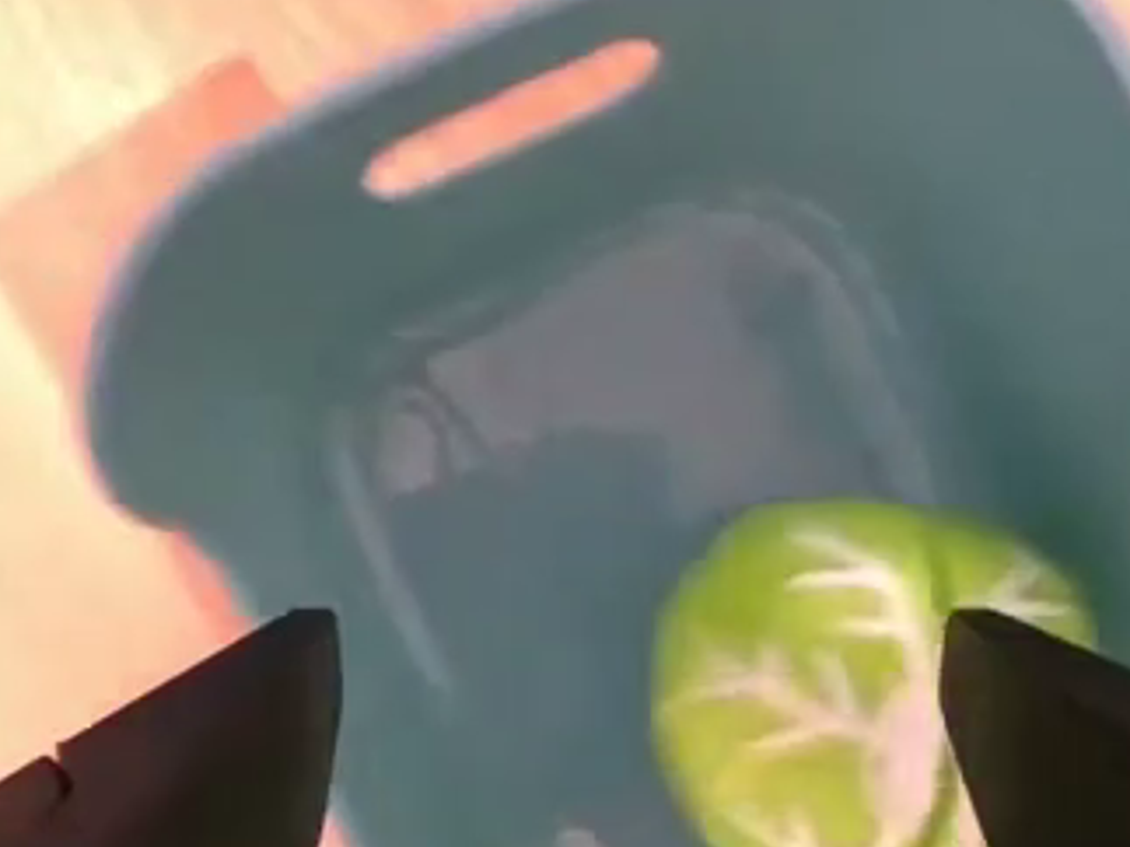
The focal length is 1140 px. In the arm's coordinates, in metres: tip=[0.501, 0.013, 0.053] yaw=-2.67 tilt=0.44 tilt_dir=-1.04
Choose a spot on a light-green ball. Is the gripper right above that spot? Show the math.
Light-green ball: at (827, 712)
Spot straight below the gripper: (641, 654)
Gap right in the picture ≈ 0.019 m
Gap up in the picture ≈ -0.005 m
Picture right, in the arm's axes = (cos(yaw), sin(yaw)) = (cos(-2.67), sin(-2.67)) = (-0.891, -0.454)
Picture up, in the arm's axes = (-sin(yaw), cos(yaw)) = (0.454, -0.891)
Move = gap right * picture right + gap up * picture up = 0.019 * (-0.891, -0.454) + (-0.005) * (0.454, -0.891) = (-0.019, -0.004) m
Goal = tip + move = (0.501, 0.013) + (-0.019, -0.004) = (0.482, 0.009) m
Length of the move = sqrt((-0.019)^2 + (-0.004)^2) = 0.019 m
Lined up (within 0.02 m)? 0.019 < 0.02, so yes
